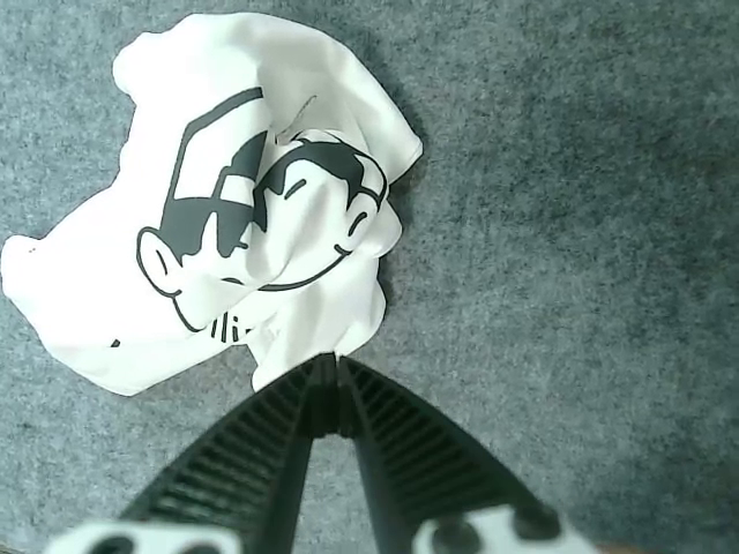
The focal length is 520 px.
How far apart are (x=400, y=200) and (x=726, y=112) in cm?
14.3

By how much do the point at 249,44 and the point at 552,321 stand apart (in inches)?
6.85

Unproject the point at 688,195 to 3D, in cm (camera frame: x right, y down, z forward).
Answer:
(14.0, -3.6, 22.8)

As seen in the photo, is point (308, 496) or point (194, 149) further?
point (308, 496)

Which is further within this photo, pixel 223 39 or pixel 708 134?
pixel 708 134

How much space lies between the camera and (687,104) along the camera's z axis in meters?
0.223

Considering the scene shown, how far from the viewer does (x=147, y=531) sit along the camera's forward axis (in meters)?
0.075

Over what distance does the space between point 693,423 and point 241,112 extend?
0.771 ft

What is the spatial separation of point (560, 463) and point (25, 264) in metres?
0.268

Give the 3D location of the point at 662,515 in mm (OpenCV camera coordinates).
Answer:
(138, 111, 245)

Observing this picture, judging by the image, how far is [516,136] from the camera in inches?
9.26

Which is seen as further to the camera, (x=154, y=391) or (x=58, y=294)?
(x=154, y=391)

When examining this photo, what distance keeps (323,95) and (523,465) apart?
19.5cm

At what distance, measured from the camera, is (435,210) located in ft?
0.803

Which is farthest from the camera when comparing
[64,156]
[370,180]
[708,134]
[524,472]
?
[64,156]

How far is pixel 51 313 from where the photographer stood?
0.780 ft

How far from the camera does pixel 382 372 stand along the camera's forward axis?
0.259 m

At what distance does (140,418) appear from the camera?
0.285 meters

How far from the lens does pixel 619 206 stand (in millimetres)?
232

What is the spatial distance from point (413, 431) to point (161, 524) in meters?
0.047

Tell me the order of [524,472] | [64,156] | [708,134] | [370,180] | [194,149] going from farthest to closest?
[64,156] → [524,472] → [708,134] → [370,180] → [194,149]

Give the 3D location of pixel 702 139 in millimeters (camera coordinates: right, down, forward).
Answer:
(144, -60, 224)

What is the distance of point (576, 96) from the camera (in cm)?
22.9
